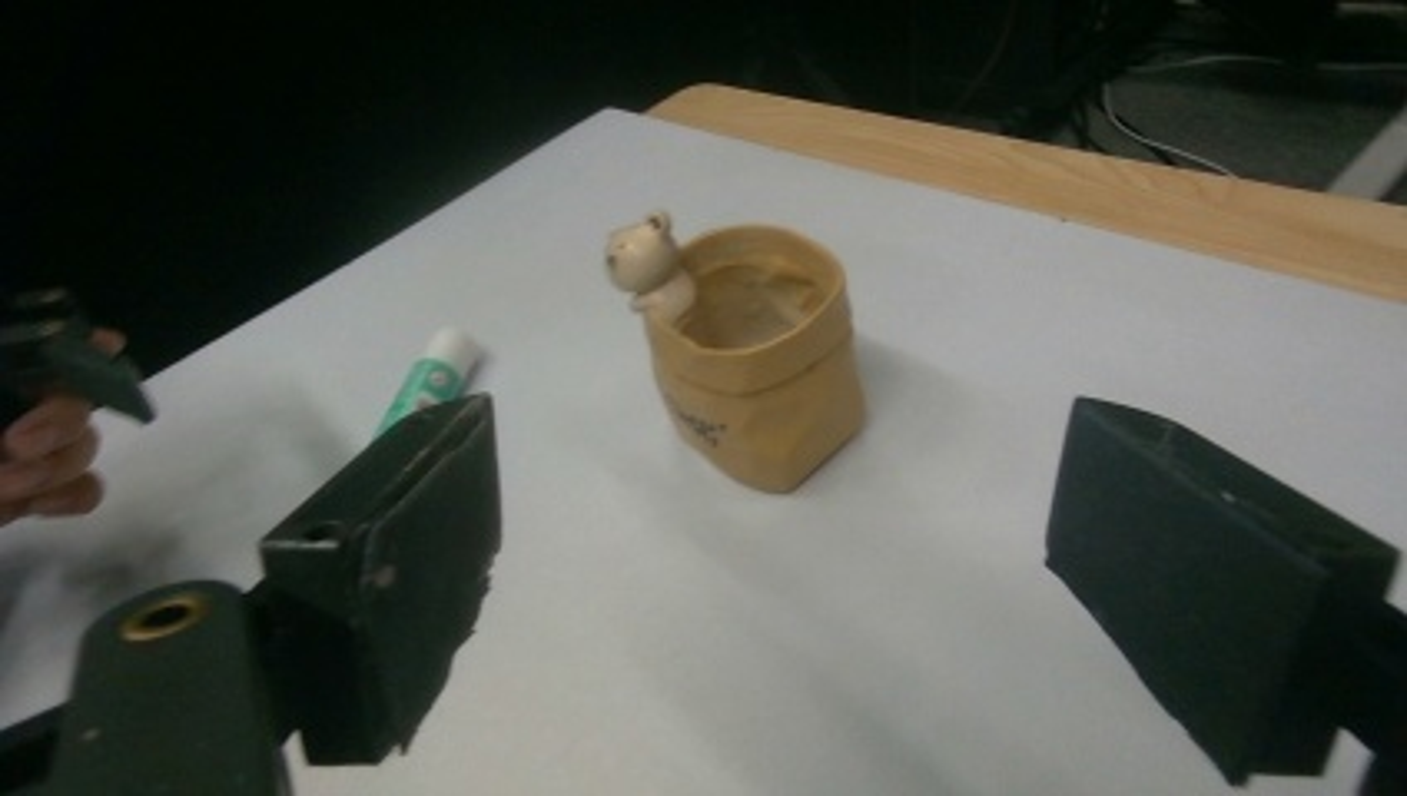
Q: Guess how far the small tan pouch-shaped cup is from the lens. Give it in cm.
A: 23.2 centimetres
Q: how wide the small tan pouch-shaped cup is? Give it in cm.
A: 7.3 centimetres
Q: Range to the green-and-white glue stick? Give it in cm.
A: 35.9 centimetres
